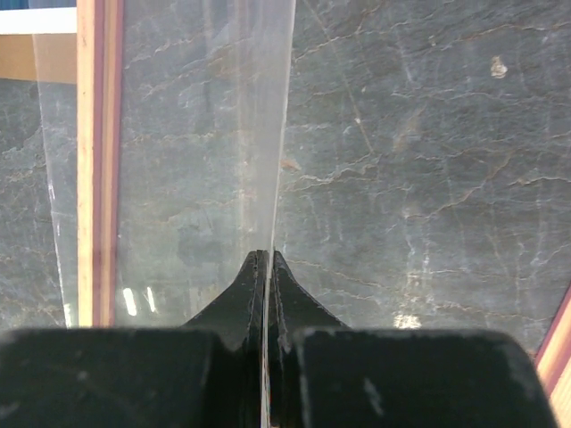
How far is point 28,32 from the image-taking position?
28.0 cm

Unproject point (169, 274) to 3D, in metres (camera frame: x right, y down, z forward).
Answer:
(-0.090, 0.047, 0.297)

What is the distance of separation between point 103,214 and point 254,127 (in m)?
0.142

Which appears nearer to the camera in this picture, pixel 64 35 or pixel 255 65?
pixel 255 65

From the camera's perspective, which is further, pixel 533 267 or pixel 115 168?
pixel 115 168

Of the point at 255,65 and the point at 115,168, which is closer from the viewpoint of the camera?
the point at 255,65

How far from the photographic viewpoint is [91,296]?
12.11 inches

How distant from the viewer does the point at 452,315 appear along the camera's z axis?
0.228 metres

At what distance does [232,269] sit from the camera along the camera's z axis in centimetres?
27.6

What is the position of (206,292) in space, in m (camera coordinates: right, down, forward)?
(-0.060, 0.060, 0.290)

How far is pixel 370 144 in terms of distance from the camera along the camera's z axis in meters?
0.220

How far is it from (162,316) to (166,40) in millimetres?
208

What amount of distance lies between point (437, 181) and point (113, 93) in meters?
0.220

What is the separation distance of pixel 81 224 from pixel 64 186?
4.9 centimetres

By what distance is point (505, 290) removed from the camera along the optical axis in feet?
0.705

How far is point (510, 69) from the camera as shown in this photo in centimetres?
18.9

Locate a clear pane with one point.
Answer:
(188,178)

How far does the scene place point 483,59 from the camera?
0.629 ft
